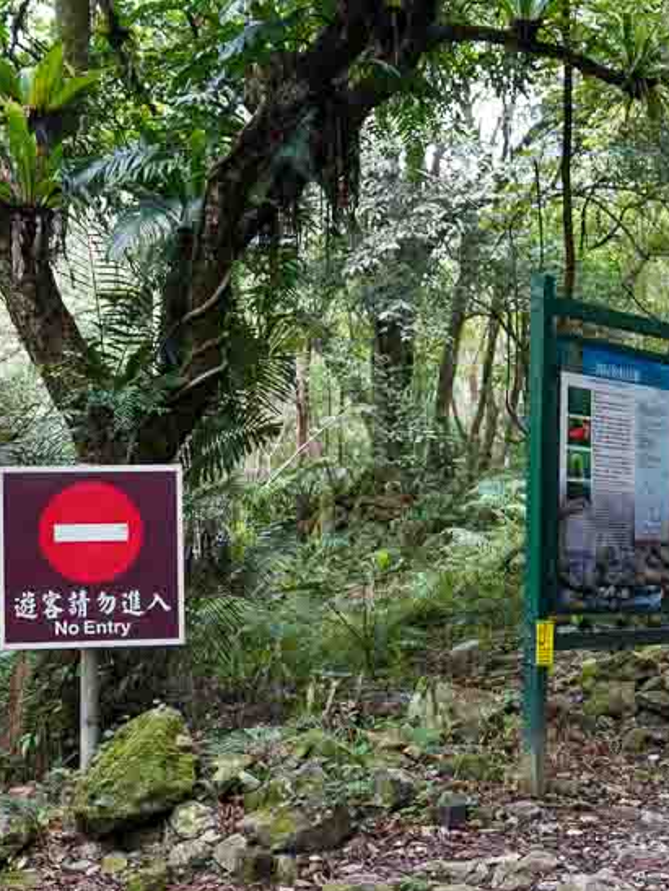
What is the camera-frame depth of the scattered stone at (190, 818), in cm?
478.1
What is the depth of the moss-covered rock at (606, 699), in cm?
637.9
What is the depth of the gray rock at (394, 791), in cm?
494.9
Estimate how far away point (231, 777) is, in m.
5.059
